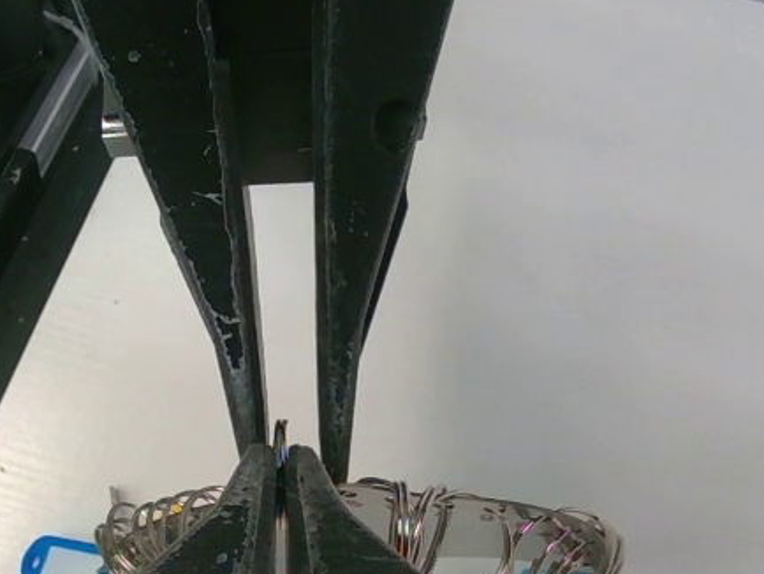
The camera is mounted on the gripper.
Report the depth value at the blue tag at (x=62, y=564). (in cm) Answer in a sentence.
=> Judging by eye, the blue tag at (x=62, y=564) is 30.4 cm from the camera.
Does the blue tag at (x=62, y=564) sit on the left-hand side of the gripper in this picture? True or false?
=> true
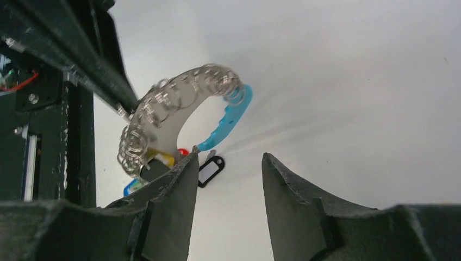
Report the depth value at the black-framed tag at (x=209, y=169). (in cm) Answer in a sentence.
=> Judging by eye, the black-framed tag at (x=209, y=169) is 30.6 cm from the camera.
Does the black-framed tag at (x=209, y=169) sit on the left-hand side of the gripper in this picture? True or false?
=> true
